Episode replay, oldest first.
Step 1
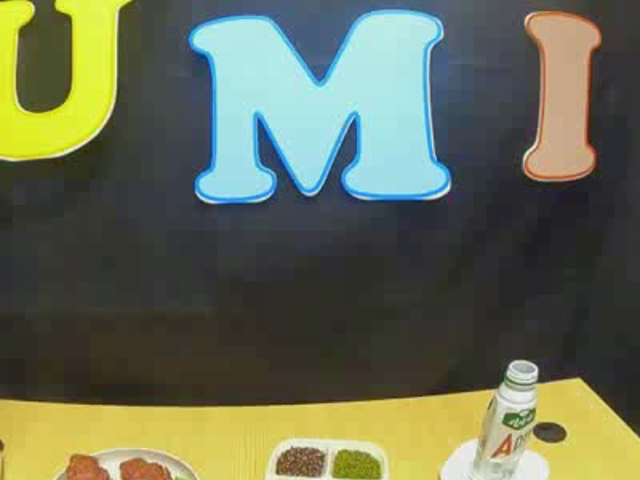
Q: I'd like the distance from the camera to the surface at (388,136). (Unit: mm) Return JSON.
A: {"value_mm": 671}
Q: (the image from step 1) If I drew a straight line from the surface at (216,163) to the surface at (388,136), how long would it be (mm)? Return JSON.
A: {"value_mm": 228}
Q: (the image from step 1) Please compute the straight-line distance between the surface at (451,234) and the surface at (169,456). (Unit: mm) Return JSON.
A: {"value_mm": 524}
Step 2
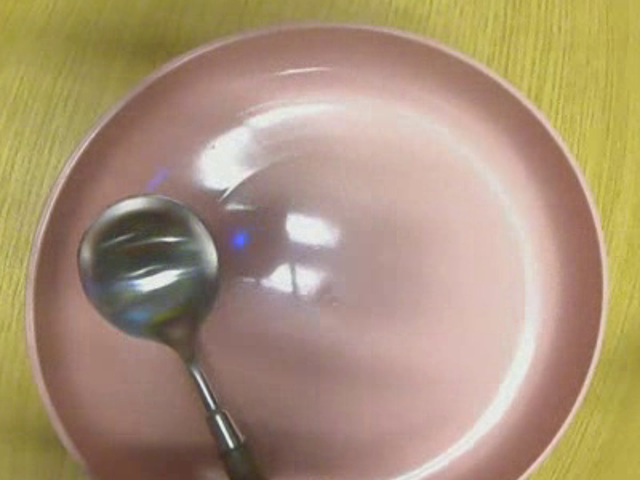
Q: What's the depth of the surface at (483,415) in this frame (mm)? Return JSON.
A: {"value_mm": 190}
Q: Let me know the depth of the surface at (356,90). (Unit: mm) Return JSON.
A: {"value_mm": 166}
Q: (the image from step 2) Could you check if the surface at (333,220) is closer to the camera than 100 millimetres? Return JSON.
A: {"value": false}
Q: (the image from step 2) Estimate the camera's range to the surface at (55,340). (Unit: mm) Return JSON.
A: {"value_mm": 135}
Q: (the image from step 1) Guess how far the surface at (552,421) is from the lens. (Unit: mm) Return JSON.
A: {"value_mm": 738}
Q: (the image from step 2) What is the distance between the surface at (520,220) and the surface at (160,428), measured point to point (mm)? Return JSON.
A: {"value_mm": 157}
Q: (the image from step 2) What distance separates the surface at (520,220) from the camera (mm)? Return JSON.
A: {"value_mm": 187}
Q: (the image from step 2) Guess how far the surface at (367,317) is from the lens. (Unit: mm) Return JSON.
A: {"value_mm": 180}
